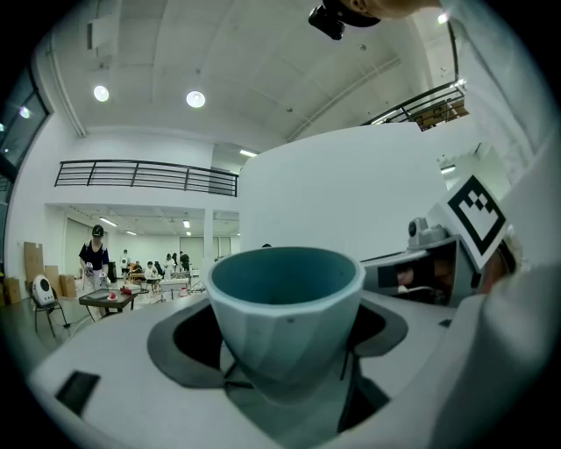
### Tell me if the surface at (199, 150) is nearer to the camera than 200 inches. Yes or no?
Yes

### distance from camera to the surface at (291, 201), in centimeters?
About 194.7 centimeters

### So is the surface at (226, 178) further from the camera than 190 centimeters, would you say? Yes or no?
Yes

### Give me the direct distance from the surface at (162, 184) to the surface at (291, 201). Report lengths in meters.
About 3.506 meters

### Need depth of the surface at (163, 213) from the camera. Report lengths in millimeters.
About 3108 millimeters

